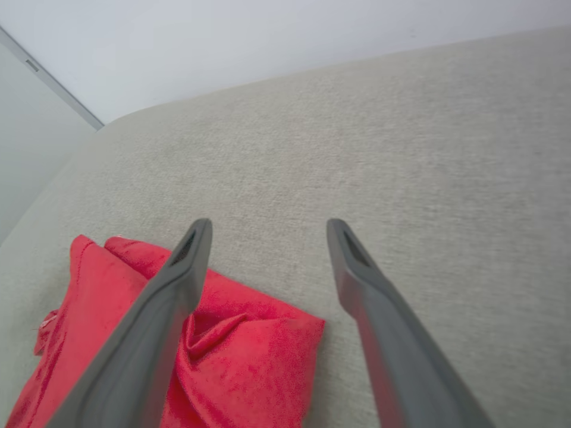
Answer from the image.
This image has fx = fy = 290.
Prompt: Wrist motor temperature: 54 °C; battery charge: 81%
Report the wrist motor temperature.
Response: The wrist motor temperature is 54 °C.

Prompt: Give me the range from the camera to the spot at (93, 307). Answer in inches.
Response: 7.4 in

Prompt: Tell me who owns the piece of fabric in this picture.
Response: Can't tell from the photo.

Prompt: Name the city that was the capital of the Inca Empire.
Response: The capital of the Inca Empire was Cusco.

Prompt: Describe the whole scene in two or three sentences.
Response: A crumpled red piece of cloth lies on a plain grey surface, partly cut off by the bottom of the frame. Two dark gripper fingers reach in from the bottom edge, in front of the cloth. Pale, plain areas are visible along the top and at the left.

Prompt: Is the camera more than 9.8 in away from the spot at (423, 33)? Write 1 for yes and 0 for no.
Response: 1

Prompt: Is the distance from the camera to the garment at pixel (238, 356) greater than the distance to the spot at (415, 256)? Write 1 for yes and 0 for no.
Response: 0

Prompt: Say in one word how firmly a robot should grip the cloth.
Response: Gently

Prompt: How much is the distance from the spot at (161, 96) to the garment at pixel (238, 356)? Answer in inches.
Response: 30.3 in

